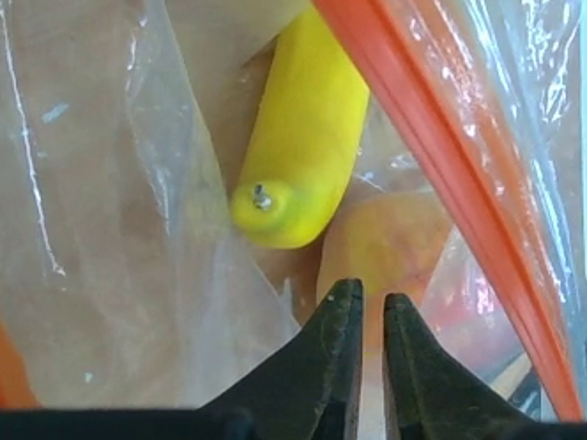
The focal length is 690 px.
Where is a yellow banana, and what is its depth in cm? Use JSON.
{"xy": [301, 152], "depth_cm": 22.2}
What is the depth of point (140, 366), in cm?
21.3
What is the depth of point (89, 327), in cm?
20.3
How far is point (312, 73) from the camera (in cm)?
23.5
